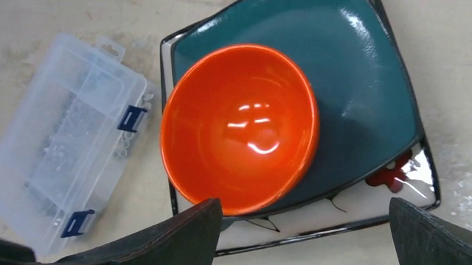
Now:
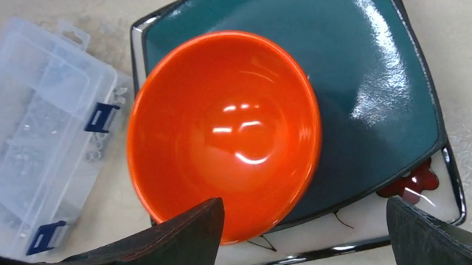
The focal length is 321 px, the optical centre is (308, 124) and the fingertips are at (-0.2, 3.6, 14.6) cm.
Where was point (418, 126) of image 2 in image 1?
[400, 124]
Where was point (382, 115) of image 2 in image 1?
[370, 116]
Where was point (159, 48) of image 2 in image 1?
[187, 58]
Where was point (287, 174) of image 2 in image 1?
[289, 159]
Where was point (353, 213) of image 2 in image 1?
[346, 198]
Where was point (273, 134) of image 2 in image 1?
[280, 129]
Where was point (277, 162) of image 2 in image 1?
[282, 152]
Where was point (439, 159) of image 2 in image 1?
[418, 153]
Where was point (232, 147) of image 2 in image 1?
[245, 139]
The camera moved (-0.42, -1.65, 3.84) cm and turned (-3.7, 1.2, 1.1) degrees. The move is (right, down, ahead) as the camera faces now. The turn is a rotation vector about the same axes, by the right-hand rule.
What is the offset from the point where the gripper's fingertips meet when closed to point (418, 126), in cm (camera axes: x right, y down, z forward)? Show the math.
Same point in image 1: (400, 124)
Lens distortion: small
Corrected for the turn = (400, 124) rotated by (3.7, -1.2, -1.1) degrees = (393, 102)
Disparity in x = 393 - 418 = -25 px
Pixels from centre = 393 - 308 = 85 px
Depth = (focal length * move right - pixels from centre * move ahead) / disparity = (321 * (-0.42) - 85 * 3.84) / (-25) = (-134.82 - 326.4) / (-25) = -461.22 / (-25) = 18.4 cm
Right of the camera = (x - centre x) * depth / focal length = (418 - 308) * 18.4 / 321 = 6.3 cm
Down from the camera = (y - centre y) * depth / focal length = (126 - 124) * 18.4 / 321 = 0.1 cm
Offset = (right, down, depth) - fingertips = (6.3, 0.1, 18.4) - (-0.2, 3.6, 14.6) = (6.5, -3.5, 3.8) cm
Between the fingers? no
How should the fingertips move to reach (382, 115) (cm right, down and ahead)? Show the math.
Same point in image 1: (370, 116)
Lens distortion: small
Corrected for the turn = (370, 116) rotated by (3.7, -1.2, -1.1) degrees = (363, 94)
Disparity in y = 94 - 115 = -21 px
Pixels from centre = 94 - 124 = -30 px
Depth = (focal length * move down - pixels from centre * move ahead) / disparity = (321 * (-1.65) - (-30) * 3.84) / (-21) = (-529.65 - (-115.2)) / (-21) = -414.45 / (-21) = 19.7 cm
Right of the camera = (x - centre x) * depth / focal length = (382 - 308) * 19.7 / 321 = 4.5 cm
Down from the camera = (y - centre y) * depth / focal length = (115 - 124) * 19.7 / 321 = -0.6 cm
Offset = (right, down, depth) - fingertips = (4.5, -0.6, 19.7) - (-0.2, 3.6, 14.6) = (4.7, -4.2, 5.1) cm
Between the fingers? no
